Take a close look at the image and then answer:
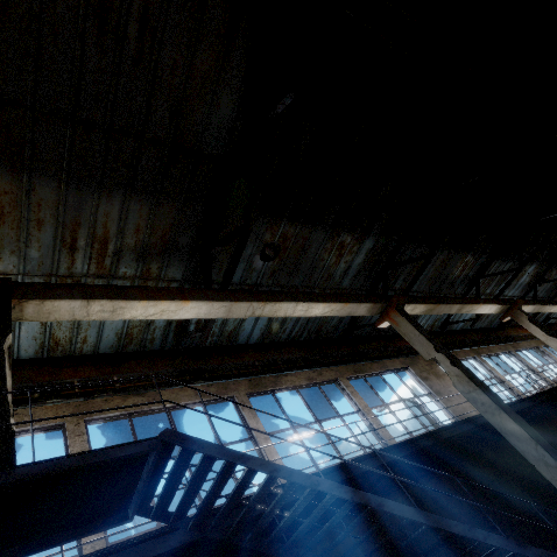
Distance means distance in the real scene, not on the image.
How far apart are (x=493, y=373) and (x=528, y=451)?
10.5m

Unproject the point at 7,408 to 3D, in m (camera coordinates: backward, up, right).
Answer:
(-4.22, -1.54, -3.20)

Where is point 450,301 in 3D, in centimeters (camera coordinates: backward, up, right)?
(-1403, -89, 637)

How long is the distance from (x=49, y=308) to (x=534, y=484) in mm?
14774

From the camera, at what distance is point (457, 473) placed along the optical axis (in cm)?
1090

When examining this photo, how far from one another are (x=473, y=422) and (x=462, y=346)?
406 inches

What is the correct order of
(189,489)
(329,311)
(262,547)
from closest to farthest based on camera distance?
1. (189,489)
2. (262,547)
3. (329,311)

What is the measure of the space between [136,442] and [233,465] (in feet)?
3.01

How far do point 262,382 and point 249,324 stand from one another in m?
1.85

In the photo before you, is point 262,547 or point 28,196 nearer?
point 262,547

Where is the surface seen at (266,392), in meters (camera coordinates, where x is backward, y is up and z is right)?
(-10.66, -3.33, -0.37)

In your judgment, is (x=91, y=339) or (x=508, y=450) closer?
(x=91, y=339)

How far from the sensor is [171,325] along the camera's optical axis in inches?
394

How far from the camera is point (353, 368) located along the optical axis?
1333 cm

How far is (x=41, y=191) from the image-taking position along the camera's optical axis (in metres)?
6.66

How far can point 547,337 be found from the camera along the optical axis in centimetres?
1590

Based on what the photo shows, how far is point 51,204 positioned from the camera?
6857 millimetres

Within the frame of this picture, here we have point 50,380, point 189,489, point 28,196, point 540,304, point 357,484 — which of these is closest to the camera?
point 189,489

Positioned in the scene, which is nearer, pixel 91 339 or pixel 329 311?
pixel 91 339

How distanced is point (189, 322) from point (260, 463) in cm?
709

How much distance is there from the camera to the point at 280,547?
401 centimetres

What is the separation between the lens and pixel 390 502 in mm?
3555

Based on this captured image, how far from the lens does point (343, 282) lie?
12.8m
